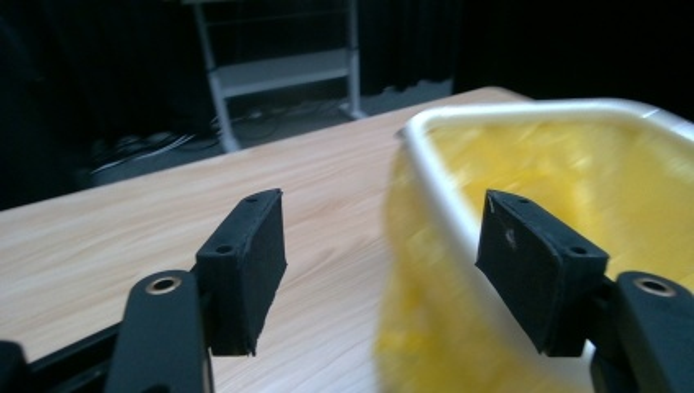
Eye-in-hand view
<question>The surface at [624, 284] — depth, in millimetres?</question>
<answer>It's roughly 62mm from the lens.</answer>
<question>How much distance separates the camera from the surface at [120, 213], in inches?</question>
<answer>The camera is 15.1in from the surface at [120, 213].</answer>
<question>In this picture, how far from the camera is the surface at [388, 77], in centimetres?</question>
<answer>The surface at [388, 77] sits about 234.6cm away.</answer>
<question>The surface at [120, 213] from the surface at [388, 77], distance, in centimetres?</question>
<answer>It's about 218.4cm.</answer>
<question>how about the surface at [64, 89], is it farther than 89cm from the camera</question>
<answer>yes</answer>
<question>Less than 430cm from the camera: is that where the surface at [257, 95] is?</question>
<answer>yes</answer>
